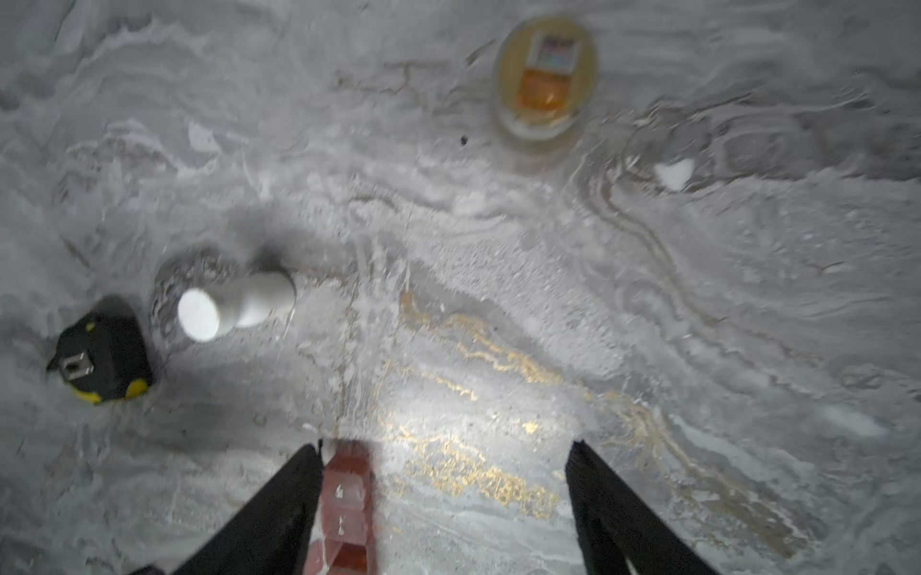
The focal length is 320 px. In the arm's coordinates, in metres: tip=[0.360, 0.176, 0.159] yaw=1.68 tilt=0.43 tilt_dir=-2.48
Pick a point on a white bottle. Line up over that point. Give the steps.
White bottle: pixel (254, 300)
Going straight down, the gripper lands at: (488, 329)
Gap right in the image: about -0.160 m
Gap up in the image: about 0.022 m
Image right, in the arm's axes = (cos(yaw), sin(yaw)) = (cos(1.68), sin(1.68)) = (-0.109, 0.994)
Image up, in the arm's axes = (-sin(yaw), cos(yaw)) = (-0.994, -0.109)
Move = gap right * image right + gap up * image up = -0.160 * (-0.109, 0.994) + 0.022 * (-0.994, -0.109) = (-0.004, -0.161) m
Goal = tip + move = (0.360, 0.176) + (-0.004, -0.161) = (0.356, 0.015) m
Length of the move = sqrt((-0.004)^2 + (-0.161)^2) = 0.161 m
Lined up already (within 0.02 m)? 0.161 >= 0.02, so no
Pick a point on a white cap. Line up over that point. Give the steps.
White cap: pixel (199, 312)
Going straight down, the gripper lands at: (488, 329)
Gap right in the image: about -0.172 m
Gap up in the image: about 0.020 m
Image right, in the arm's axes = (cos(yaw), sin(yaw)) = (cos(1.68), sin(1.68)) = (-0.109, 0.994)
Image up, in the arm's axes = (-sin(yaw), cos(yaw)) = (-0.994, -0.109)
Move = gap right * image right + gap up * image up = -0.172 * (-0.109, 0.994) + 0.020 * (-0.994, -0.109) = (-0.001, -0.173) m
Goal = tip + move = (0.360, 0.176) + (-0.001, -0.173) = (0.359, 0.003) m
Length of the move = sqrt((-0.001)^2 + (-0.173)^2) = 0.173 m
Lined up already (within 0.02 m)? 0.173 >= 0.02, so no
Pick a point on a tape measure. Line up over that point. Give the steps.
Tape measure: pixel (100, 364)
Going straight down, the gripper lands at: (488, 329)
Gap right in the image: about -0.337 m
Gap up in the image: about -0.040 m
Image right, in the arm's axes = (cos(yaw), sin(yaw)) = (cos(1.68), sin(1.68)) = (-0.109, 0.994)
Image up, in the arm's axes = (-sin(yaw), cos(yaw)) = (-0.994, -0.109)
Move = gap right * image right + gap up * image up = -0.337 * (-0.109, 0.994) + (-0.040) * (-0.994, -0.109) = (0.076, -0.331) m
Goal = tip + move = (0.360, 0.176) + (0.076, -0.331) = (0.436, -0.155) m
Length of the move = sqrt(0.076^2 + (-0.331)^2) = 0.340 m
Lined up already (within 0.02 m)? 0.340 >= 0.02, so no
